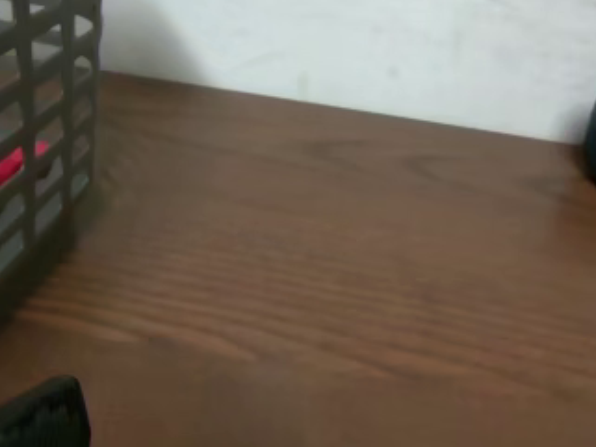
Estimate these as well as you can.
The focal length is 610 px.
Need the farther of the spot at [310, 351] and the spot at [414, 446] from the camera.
spot at [310, 351]
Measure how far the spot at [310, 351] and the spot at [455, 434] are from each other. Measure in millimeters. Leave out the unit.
86
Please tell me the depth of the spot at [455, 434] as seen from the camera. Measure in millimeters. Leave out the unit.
291
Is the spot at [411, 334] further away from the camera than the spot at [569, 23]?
No
